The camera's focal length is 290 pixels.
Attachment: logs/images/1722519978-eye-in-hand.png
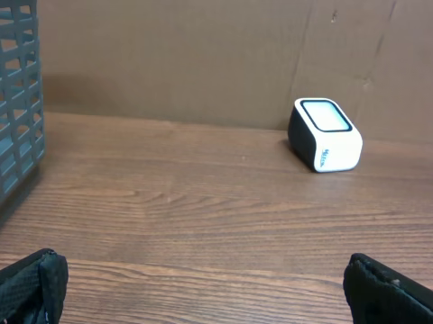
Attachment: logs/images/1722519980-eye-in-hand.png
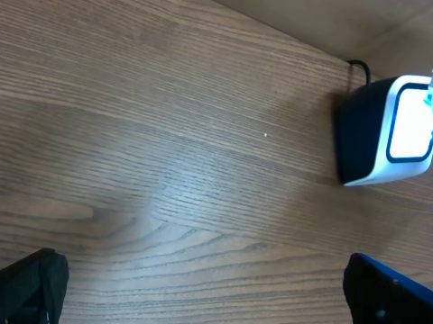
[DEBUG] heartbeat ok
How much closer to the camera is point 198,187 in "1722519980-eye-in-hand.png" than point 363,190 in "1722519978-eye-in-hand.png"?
15.2 centimeters
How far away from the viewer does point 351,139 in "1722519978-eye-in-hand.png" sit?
48.3 centimeters
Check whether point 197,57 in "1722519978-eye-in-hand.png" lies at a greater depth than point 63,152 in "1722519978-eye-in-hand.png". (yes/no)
yes
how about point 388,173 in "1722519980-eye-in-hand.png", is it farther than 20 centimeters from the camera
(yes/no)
yes
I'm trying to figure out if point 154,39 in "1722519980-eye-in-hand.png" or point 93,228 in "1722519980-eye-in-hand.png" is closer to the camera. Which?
point 93,228 in "1722519980-eye-in-hand.png"
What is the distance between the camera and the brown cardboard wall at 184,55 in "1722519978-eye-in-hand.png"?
56.4 centimeters
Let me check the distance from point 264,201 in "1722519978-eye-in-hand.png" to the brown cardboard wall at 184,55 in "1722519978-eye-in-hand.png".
32.9 centimeters
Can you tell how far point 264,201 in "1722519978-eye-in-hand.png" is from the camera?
40.9 centimeters
